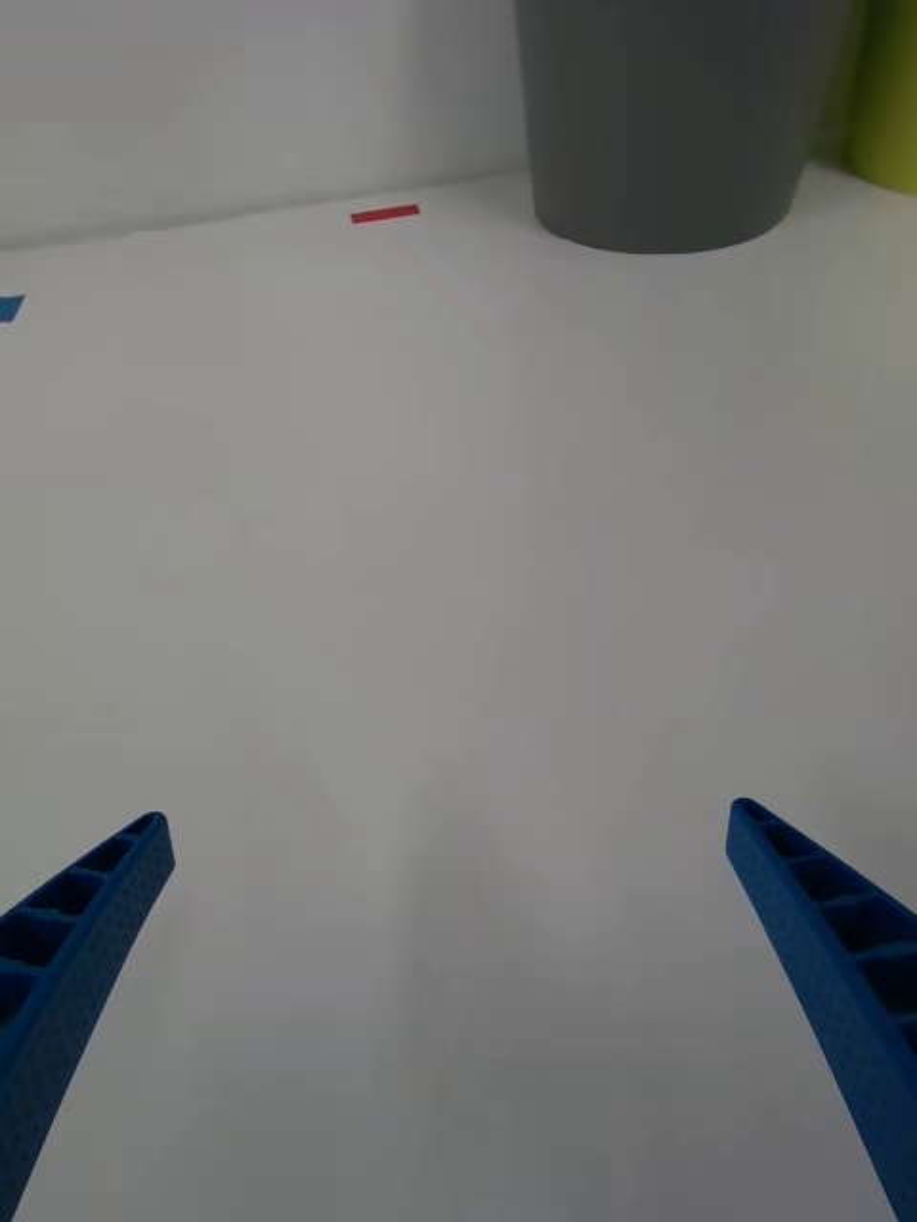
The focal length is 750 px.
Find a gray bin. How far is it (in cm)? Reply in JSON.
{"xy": [671, 115], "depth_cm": 37.1}
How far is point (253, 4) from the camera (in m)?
0.44
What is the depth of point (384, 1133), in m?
0.15
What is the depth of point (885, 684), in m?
0.21
